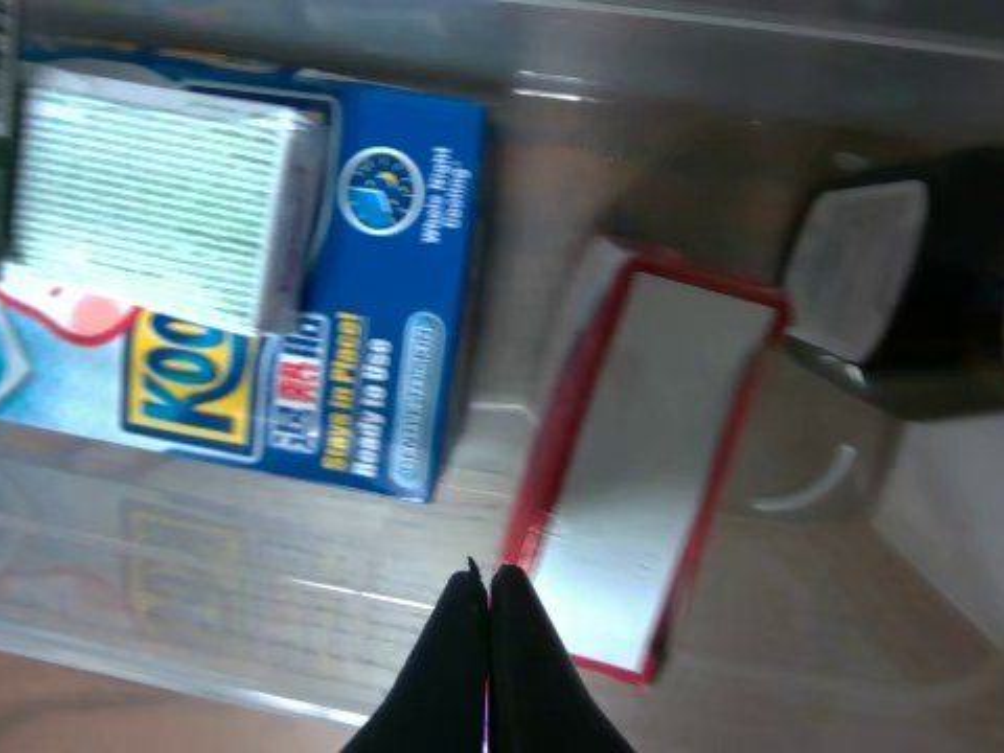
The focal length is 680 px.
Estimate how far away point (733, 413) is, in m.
0.11
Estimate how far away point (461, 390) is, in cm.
19.6
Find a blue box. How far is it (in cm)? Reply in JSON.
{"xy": [314, 404], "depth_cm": 17.7}
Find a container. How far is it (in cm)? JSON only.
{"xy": [923, 605], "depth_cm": 19.9}
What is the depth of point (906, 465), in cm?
19.1
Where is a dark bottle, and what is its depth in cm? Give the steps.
Pixel: (923, 233)
Endpoints: (879, 404), (984, 146)
Size in the image = √((984 − 879)² + (404 − 146)²) = 279 px
Actual size ≈ 5.2 cm
Distance = focal length × actual size / size in the image = 680 × 5.2 / 279 = 12.7 cm
